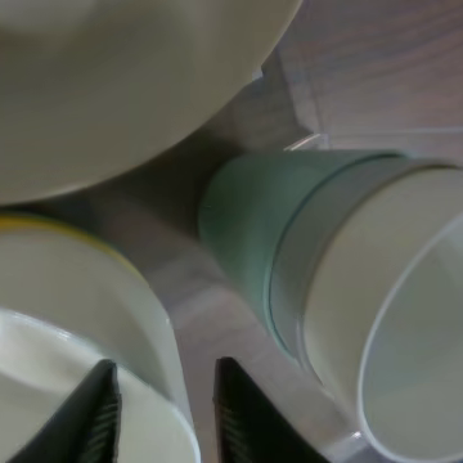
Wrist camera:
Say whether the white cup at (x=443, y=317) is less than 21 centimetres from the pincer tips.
yes
